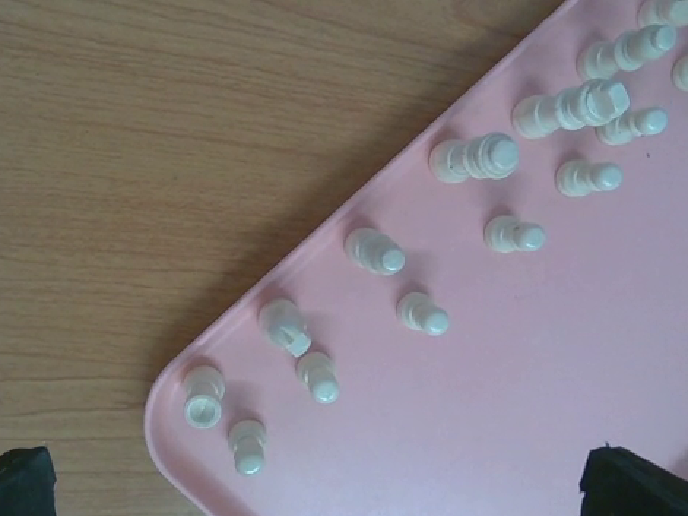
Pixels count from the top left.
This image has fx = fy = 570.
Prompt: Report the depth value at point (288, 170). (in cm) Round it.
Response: Around 23 cm.

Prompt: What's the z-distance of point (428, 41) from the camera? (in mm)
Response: Around 240 mm.

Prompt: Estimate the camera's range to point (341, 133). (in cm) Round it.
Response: Around 24 cm.

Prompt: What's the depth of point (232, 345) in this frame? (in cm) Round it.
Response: Around 23 cm.

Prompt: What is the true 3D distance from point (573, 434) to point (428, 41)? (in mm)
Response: Around 191 mm.

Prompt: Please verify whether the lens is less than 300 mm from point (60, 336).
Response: Yes.

